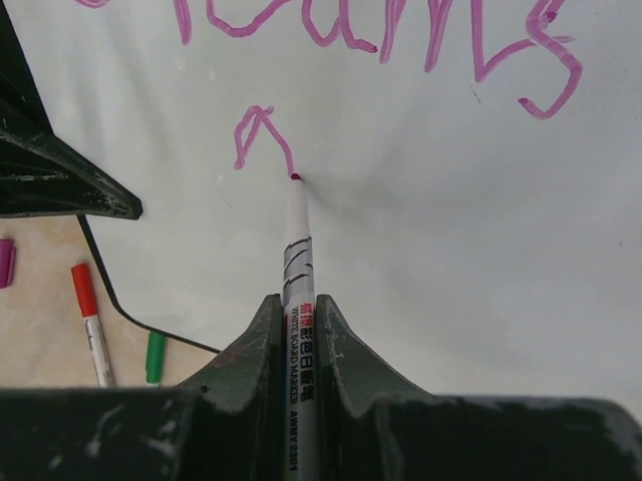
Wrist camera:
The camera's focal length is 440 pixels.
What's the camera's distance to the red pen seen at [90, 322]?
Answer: It's roughly 13.2 inches from the lens.
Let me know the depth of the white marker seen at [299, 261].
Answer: Roughly 5.6 inches.
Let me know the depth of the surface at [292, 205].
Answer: Approximately 6.5 inches.
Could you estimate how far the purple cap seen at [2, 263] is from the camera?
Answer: It's 13.4 inches away.
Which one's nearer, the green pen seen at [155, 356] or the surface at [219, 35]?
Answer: Going with the surface at [219, 35].
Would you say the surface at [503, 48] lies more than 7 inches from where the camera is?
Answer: No
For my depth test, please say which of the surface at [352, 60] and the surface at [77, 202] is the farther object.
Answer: I'd go with the surface at [77, 202].
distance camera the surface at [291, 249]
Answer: That's 5.8 inches.
